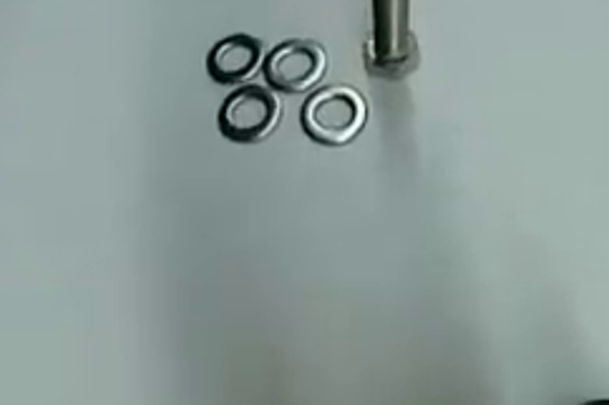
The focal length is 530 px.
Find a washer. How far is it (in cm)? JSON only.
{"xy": [325, 134], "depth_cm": 13.9}
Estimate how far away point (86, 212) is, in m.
0.137
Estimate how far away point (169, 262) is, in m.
0.133
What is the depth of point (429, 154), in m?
0.137
